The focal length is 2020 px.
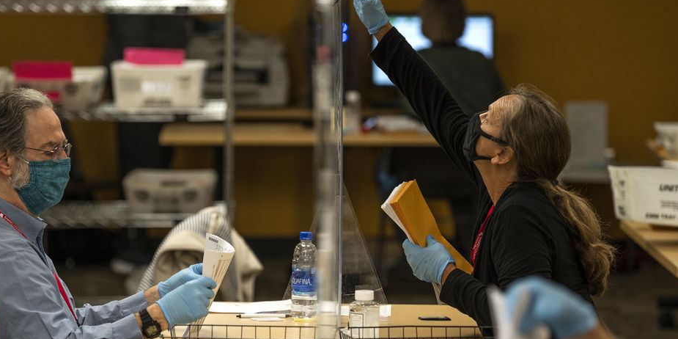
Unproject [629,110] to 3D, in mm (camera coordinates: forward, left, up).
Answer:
(12862, -1845, 375)

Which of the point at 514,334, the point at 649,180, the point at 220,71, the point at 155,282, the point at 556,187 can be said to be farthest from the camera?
the point at 220,71

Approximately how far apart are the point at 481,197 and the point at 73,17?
7.71 m

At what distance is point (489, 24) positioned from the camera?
39.8ft

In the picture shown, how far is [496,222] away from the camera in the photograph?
4533mm

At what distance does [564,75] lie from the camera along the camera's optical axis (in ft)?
41.9

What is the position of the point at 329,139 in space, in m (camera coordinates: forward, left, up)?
(3.60, 0.02, 0.05)

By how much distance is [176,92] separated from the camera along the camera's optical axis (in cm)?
964

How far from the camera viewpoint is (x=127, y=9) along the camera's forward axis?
9.83 meters

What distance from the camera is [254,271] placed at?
6.65m

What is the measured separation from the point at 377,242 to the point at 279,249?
662mm

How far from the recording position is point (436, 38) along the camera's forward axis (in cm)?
1017

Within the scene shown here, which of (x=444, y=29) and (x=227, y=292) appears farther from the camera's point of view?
(x=444, y=29)

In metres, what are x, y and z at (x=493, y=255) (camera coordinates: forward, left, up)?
(4.51, -0.35, -0.19)

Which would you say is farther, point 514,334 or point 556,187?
point 556,187

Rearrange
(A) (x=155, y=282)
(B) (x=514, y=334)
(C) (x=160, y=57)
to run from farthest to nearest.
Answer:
(C) (x=160, y=57) > (A) (x=155, y=282) > (B) (x=514, y=334)

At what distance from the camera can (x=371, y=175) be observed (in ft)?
41.9

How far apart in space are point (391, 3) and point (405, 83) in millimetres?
7262

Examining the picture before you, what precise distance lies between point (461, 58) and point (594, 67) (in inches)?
118

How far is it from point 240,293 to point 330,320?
2962 millimetres

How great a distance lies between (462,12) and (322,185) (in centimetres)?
671

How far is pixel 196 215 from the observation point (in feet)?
21.3
